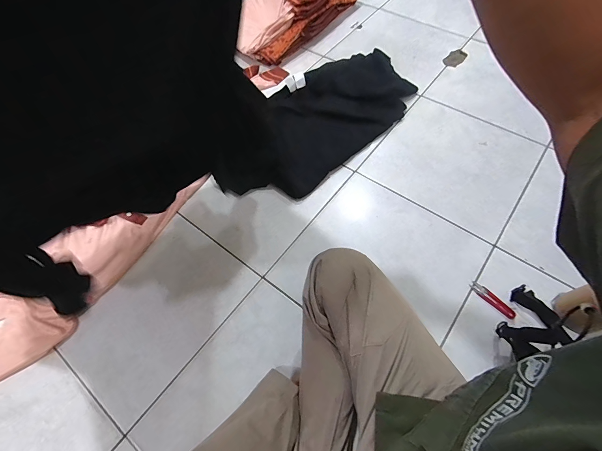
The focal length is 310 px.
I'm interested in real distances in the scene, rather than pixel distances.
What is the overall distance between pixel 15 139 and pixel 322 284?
0.525 meters

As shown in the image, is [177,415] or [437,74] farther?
[437,74]

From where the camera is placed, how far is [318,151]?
0.883 m

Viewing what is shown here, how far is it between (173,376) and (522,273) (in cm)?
81.5

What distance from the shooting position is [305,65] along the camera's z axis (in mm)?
1157

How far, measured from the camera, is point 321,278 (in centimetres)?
50.5

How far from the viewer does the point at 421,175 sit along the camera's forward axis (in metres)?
0.866

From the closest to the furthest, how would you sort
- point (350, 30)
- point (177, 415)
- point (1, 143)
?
1. point (1, 143)
2. point (177, 415)
3. point (350, 30)

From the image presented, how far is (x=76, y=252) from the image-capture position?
768 mm

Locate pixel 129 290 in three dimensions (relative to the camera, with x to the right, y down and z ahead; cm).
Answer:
(-41.0, 15.6, 73.8)

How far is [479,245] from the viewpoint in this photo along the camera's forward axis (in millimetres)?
756

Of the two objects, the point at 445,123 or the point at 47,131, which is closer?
the point at 47,131

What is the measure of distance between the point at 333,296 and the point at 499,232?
0.527m

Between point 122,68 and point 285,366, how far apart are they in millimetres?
645

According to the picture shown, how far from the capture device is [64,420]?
621 millimetres

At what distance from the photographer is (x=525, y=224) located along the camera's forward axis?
75.0 cm

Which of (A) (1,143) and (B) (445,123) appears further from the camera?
(B) (445,123)

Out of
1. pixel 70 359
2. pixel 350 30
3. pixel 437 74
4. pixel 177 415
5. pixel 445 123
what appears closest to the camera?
pixel 177 415

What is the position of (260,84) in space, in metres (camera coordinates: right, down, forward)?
(-0.142, -0.496, 1.080)

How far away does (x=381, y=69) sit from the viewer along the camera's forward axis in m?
1.051

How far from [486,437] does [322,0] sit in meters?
1.373

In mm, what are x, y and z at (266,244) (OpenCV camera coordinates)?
(-87, 49, 779)

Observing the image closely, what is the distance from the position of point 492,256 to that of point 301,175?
0.519 m
